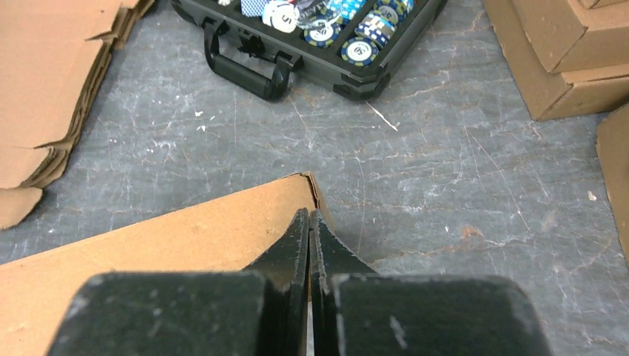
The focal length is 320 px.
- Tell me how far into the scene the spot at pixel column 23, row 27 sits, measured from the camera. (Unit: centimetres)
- 51.6 centimetres
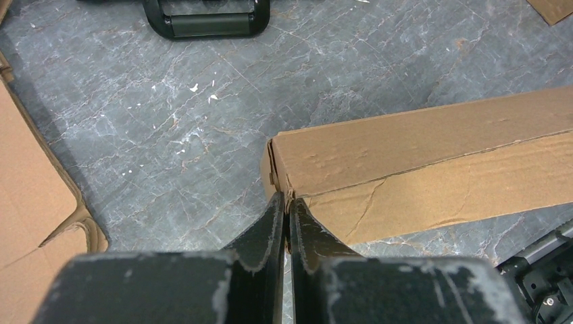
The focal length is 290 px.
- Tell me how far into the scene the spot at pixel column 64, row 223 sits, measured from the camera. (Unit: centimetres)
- 29.1 centimetres
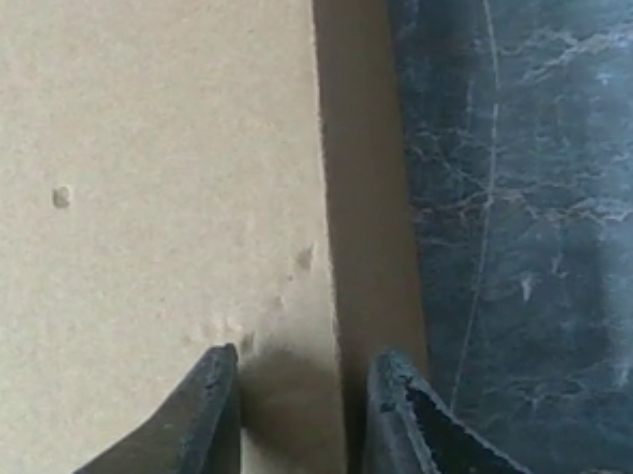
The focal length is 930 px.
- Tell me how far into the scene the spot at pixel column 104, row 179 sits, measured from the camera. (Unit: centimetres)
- 17.6 centimetres
